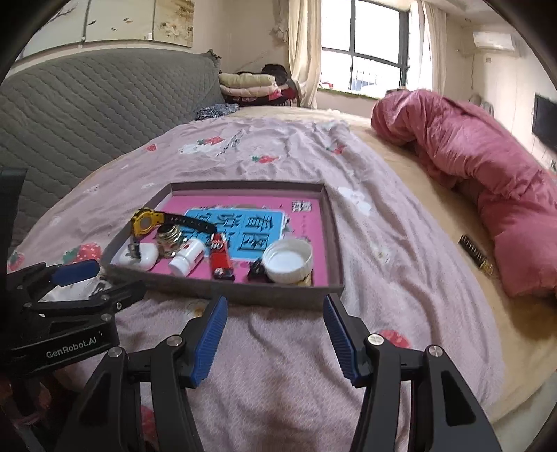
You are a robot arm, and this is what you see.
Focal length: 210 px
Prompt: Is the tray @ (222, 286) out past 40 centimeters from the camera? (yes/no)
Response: no

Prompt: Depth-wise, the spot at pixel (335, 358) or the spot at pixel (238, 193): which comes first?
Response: the spot at pixel (335, 358)

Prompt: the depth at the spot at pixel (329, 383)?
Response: 15 centimeters

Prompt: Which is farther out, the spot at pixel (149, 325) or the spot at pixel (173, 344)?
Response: the spot at pixel (149, 325)

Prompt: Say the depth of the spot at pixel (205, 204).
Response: 36 centimeters

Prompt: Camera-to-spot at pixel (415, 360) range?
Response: 6 centimeters

